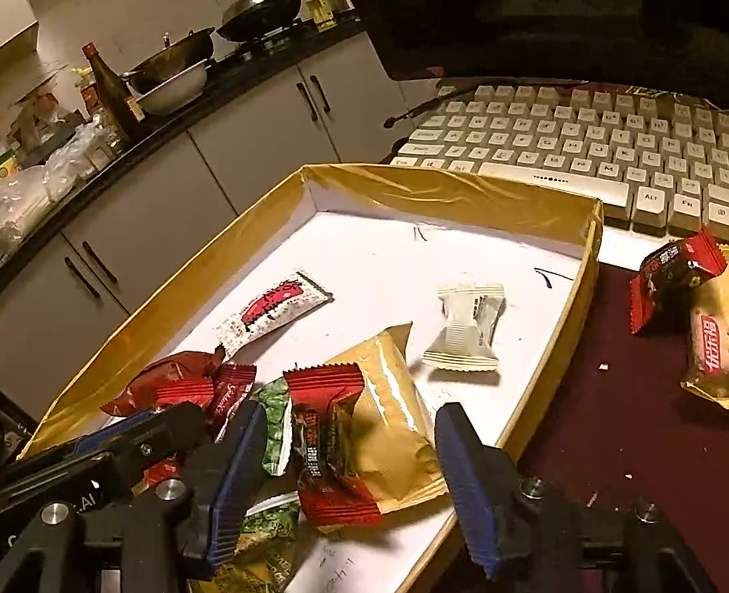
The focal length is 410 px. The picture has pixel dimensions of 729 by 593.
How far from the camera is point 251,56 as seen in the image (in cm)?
105.6

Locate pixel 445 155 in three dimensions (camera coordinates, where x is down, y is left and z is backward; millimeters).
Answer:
(-105, -61, -290)

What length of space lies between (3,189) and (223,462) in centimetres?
99.1

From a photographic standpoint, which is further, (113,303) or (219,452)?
(113,303)

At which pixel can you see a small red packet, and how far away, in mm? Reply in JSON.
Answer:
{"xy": [676, 267], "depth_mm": 148}

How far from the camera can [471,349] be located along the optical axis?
180mm

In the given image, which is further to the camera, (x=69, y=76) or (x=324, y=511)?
(x=69, y=76)

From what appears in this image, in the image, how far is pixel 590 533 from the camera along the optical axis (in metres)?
0.064

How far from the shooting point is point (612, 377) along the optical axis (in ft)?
0.527

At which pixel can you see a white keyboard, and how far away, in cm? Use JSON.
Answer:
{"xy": [636, 154], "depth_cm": 21.8}

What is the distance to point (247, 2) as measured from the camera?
1077 millimetres

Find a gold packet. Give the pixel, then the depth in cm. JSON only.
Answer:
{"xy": [390, 426], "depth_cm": 14.6}

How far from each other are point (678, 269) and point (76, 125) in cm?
137.3

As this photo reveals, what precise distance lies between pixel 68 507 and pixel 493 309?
19.2 cm

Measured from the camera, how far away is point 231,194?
3.293 ft

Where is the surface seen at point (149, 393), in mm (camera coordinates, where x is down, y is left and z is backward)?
(53, 116, -197)

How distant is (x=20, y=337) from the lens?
2.227ft

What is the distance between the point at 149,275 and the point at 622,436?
3.230 ft

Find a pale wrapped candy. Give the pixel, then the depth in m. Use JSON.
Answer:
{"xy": [466, 323], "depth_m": 0.182}

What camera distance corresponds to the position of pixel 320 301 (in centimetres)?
25.2

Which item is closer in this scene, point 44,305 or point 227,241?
point 227,241
